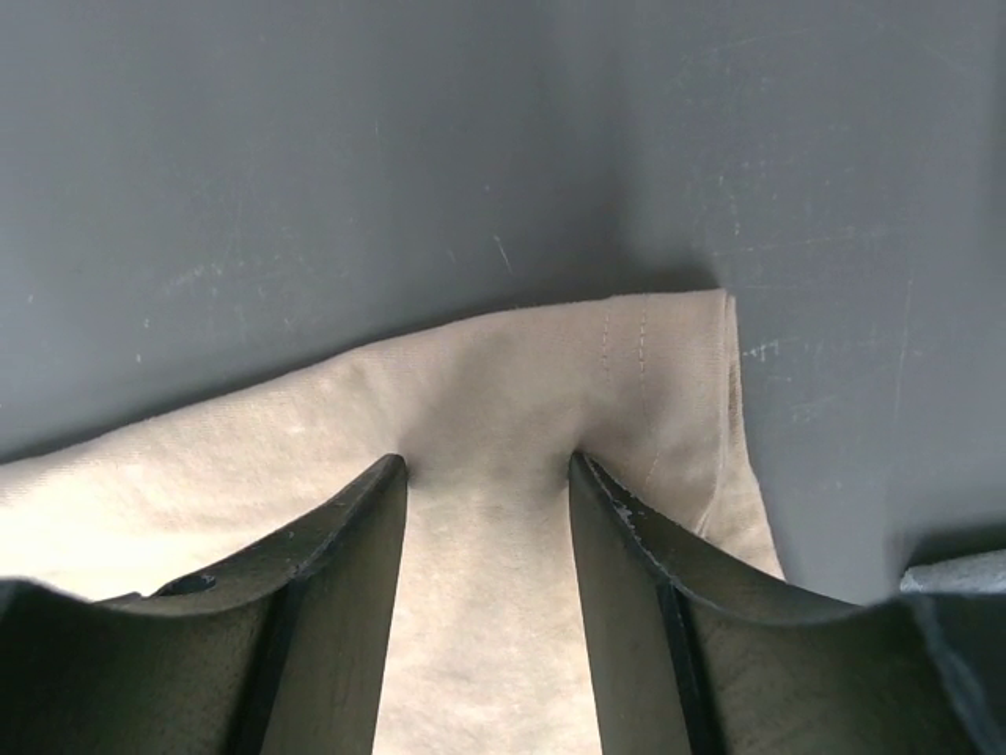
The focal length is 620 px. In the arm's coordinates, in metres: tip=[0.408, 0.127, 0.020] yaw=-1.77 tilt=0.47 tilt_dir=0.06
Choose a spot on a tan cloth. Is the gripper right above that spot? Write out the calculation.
Tan cloth: pixel (488, 401)
Going straight down, the gripper lands at: (488, 462)
Gap right in the image ≈ 0.000 m
Gap up in the image ≈ 0.016 m
Image right, in the arm's axes = (cos(yaw), sin(yaw)) = (cos(-1.77), sin(-1.77)) = (-0.198, -0.980)
Image up, in the arm's axes = (-sin(yaw), cos(yaw)) = (0.980, -0.198)
Move = gap right * image right + gap up * image up = 0.000 * (-0.198, -0.980) + 0.016 * (0.980, -0.198) = (0.016, -0.003) m
Goal = tip + move = (0.408, 0.127) + (0.016, -0.003) = (0.424, 0.124) m
Distance to move = sqrt(0.016^2 + (-0.003)^2) = 0.016 m
Lined up (within 0.02 m)? 0.016 < 0.02, so yes
